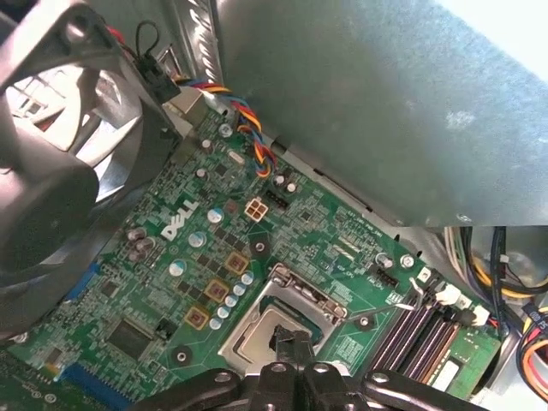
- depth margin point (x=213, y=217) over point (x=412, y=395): 100 mm
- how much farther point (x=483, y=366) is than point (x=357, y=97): 56 mm
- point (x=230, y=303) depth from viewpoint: 188 mm
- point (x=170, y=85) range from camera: 105 mm
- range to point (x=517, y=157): 87 mm
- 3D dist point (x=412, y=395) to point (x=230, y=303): 113 mm
